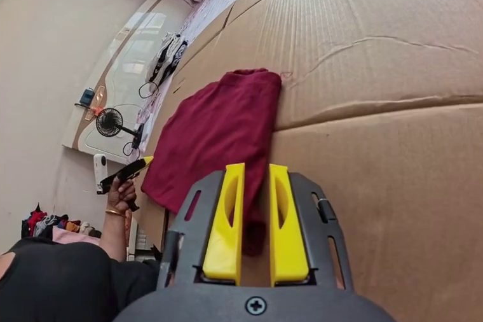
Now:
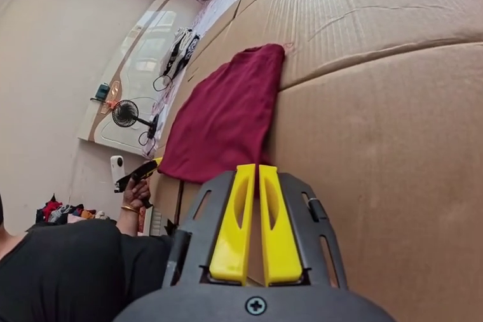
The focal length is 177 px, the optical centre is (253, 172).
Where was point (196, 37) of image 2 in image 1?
[184, 43]
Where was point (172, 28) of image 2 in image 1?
[160, 31]
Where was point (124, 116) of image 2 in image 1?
[109, 124]
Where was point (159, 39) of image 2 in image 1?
[147, 42]
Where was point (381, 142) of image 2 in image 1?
[389, 221]
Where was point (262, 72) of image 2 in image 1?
[255, 105]
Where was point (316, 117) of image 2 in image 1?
[317, 176]
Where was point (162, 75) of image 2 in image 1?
[148, 81]
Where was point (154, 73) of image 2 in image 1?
[141, 78]
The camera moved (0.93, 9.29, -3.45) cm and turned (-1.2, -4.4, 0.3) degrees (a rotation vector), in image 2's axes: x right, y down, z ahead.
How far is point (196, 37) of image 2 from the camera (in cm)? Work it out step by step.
Same point in image 1: (184, 43)
Lens distortion: too large to triangulate
Estimated depth ≈ 158.7 cm
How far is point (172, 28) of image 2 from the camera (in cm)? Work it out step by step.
Same point in image 1: (160, 31)
Lens distortion: too large to triangulate
Estimated depth ≈ 223.2 cm
